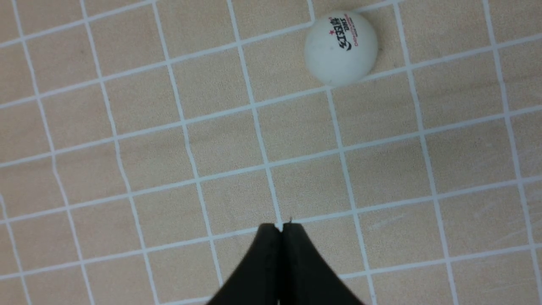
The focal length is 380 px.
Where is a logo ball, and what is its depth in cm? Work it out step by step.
Location: (340, 47)
Edge pixels: (304, 51), (377, 45)
Span in the image = √((377 − 304)² + (51 − 45)²) = 73 px
Actual span ≈ 3.8 cm
Distance from the camera = focal length × actual span ÷ span in the image = 380 × 3.8 ÷ 73 = 19.8 cm
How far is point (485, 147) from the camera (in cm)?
22.4
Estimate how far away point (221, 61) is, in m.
0.240
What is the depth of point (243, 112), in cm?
24.1
